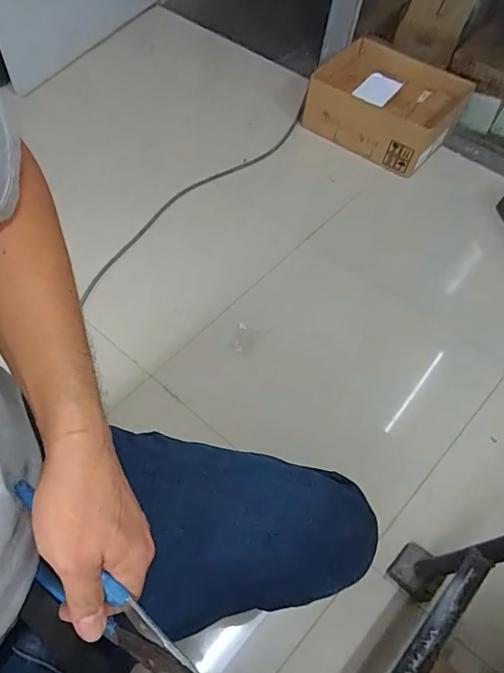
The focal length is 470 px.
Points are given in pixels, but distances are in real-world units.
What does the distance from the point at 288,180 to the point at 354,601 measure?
1233 millimetres

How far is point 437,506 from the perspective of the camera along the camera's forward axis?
942 mm

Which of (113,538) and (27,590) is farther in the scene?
(27,590)

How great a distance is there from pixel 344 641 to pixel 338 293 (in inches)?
32.81

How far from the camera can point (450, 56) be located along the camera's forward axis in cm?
158.8

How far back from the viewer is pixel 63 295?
0.973 feet

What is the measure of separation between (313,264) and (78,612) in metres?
1.171

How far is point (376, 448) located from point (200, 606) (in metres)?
1.202

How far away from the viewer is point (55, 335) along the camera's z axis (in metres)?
0.278

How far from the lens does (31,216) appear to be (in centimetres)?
30.7

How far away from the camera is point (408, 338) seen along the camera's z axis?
1.362m

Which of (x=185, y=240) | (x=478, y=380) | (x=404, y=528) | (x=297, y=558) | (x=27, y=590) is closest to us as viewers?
(x=27, y=590)

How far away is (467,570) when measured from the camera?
65.9 centimetres

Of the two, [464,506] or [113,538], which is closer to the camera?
[113,538]

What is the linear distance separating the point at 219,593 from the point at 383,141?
1341mm

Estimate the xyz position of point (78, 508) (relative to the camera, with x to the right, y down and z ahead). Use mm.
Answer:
(-97, 97, 241)

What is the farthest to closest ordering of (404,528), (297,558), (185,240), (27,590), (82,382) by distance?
(185,240) → (404,528) → (297,558) → (27,590) → (82,382)

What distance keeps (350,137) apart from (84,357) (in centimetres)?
136.6

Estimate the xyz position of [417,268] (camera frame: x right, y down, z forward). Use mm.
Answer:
(407, -156, 1301)

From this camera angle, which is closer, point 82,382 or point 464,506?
point 82,382

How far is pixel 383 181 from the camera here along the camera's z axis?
1490mm

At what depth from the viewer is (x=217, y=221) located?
5.414ft

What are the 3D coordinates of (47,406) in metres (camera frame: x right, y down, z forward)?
(-0.122, 0.042, 0.261)
